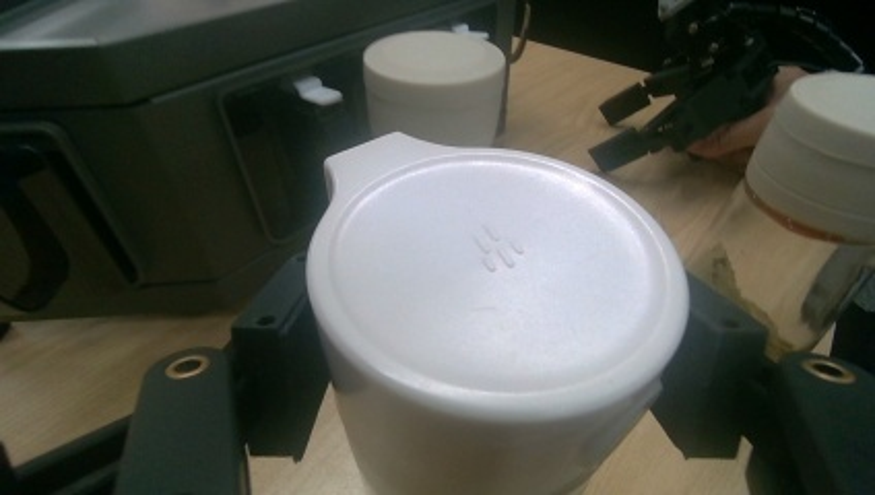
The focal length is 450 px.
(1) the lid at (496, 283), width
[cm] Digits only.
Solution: 6.1
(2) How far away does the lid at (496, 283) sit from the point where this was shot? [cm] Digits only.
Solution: 7.2
